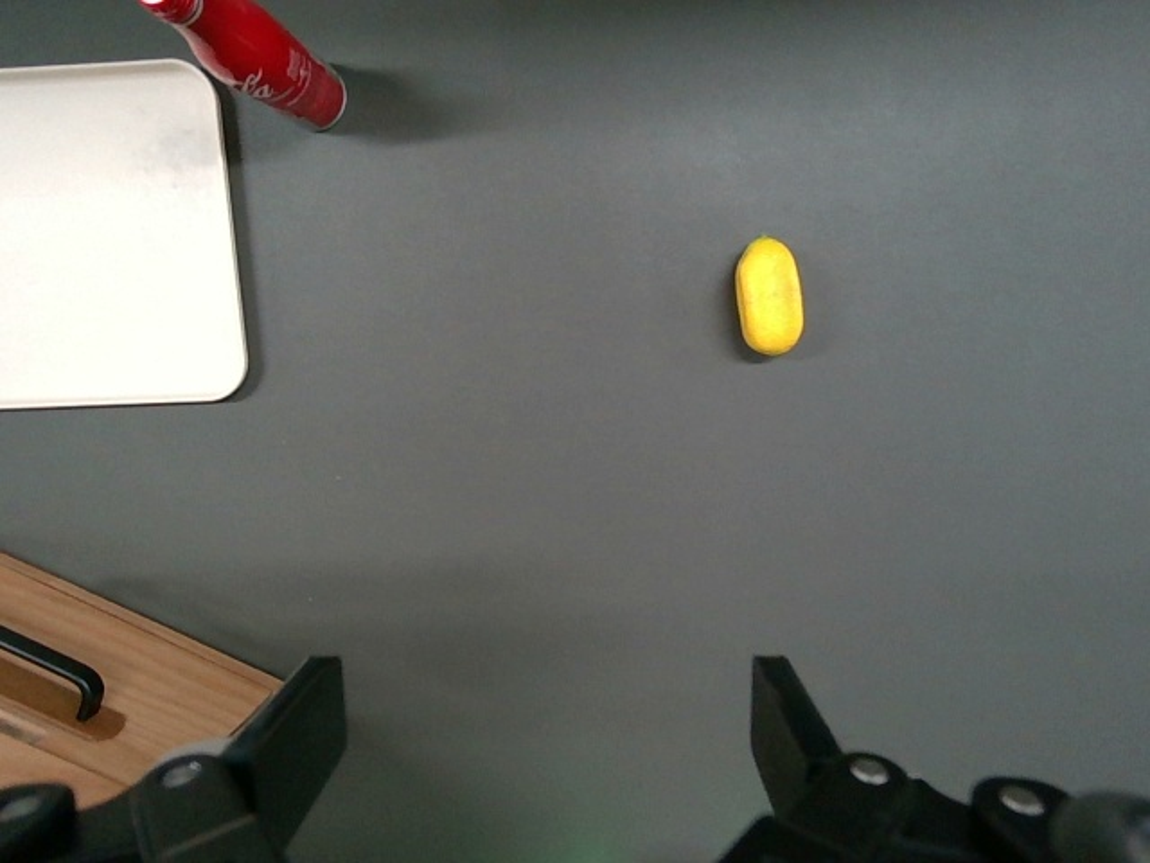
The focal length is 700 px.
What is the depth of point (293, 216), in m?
0.549
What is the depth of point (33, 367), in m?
0.573
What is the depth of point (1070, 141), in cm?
52.3
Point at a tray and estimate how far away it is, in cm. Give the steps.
Position in the image: (112, 234)
Opposite edges: (112, 63), (124, 403)
Apparent span = √((124 - 112)² + (403 - 63)²) = 340 px
Physical span ≈ 26.7 cm
Depth = focal length × physical span / apparent span = 700 × 26.7 / 340 = 55.0 cm
